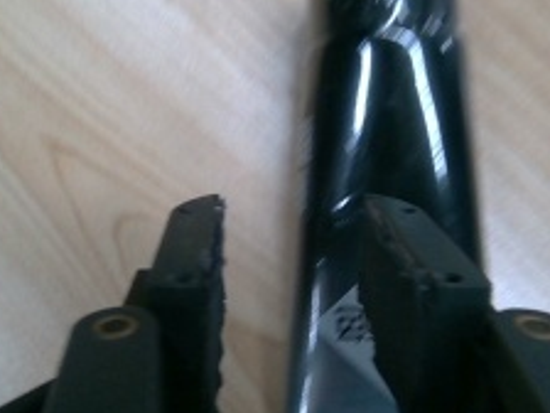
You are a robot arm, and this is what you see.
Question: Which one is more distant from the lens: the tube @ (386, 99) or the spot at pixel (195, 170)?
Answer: The spot at pixel (195, 170).

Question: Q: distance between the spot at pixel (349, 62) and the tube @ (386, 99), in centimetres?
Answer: They're about 1.2 cm apart.

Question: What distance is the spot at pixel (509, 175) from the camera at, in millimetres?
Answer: The depth is 156 mm.

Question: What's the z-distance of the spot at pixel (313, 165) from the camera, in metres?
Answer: Somewhere near 0.129 m.

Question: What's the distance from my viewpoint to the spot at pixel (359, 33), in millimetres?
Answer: Looks like 126 mm.

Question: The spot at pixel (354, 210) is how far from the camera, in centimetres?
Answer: Roughly 12.6 cm.

